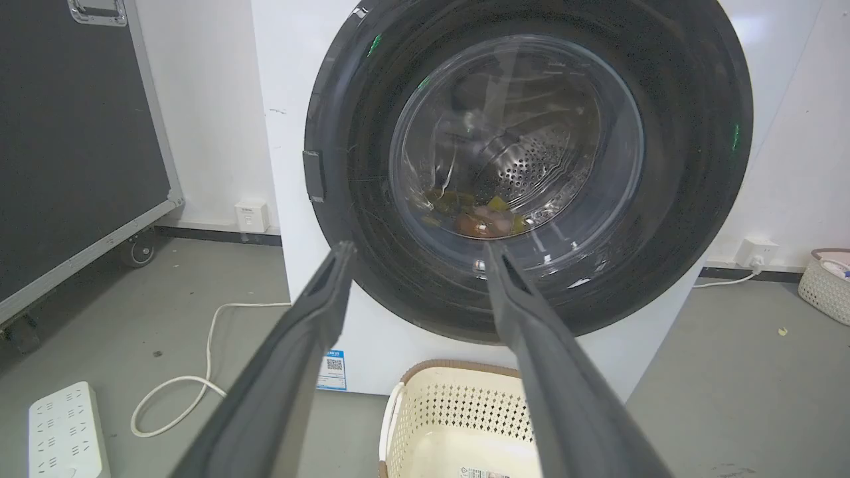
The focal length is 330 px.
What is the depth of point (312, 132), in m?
0.365
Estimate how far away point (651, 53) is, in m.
0.315
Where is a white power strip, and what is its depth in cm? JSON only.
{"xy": [81, 443], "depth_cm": 49.8}
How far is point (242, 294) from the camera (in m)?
0.903
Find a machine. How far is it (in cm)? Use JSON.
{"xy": [544, 127], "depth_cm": 40.8}
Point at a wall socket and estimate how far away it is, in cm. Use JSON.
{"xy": [754, 247], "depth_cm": 99.7}
